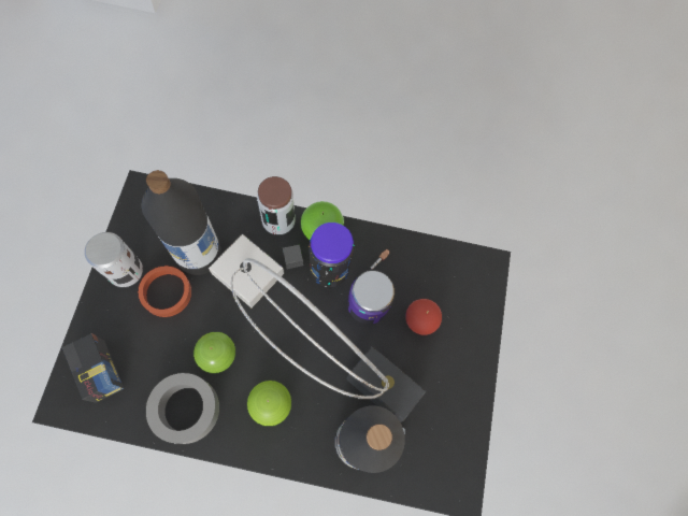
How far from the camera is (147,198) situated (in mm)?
826

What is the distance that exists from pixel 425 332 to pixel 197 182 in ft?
4.126

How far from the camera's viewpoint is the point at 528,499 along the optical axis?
5.570 ft

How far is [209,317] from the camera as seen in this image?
40.98 inches

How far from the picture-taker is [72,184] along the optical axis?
1.962m

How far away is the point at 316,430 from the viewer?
38.74 inches

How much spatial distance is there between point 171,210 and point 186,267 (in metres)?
0.219

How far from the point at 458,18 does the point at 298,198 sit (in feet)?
3.477

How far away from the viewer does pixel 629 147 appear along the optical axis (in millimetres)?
2143

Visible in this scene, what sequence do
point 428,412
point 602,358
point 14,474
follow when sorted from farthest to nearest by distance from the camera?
point 602,358 > point 14,474 > point 428,412

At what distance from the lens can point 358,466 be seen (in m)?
0.745

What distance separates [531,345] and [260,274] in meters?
1.170

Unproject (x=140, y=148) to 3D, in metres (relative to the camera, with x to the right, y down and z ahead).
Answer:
(-0.745, -0.399, 2.024)

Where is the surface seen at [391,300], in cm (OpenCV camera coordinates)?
(8.5, 7.6, 98.6)

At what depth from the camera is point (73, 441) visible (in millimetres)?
1681

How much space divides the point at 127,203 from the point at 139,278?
164 mm

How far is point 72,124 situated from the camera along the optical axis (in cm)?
204.2

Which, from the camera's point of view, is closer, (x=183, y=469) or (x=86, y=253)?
(x=86, y=253)

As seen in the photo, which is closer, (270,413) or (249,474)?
(270,413)

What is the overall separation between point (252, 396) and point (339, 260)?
274 mm

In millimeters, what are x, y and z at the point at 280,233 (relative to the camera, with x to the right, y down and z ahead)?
(-126, -48, 1095)

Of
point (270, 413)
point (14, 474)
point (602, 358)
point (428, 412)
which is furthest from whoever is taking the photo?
point (602, 358)

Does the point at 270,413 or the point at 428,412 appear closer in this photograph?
the point at 270,413
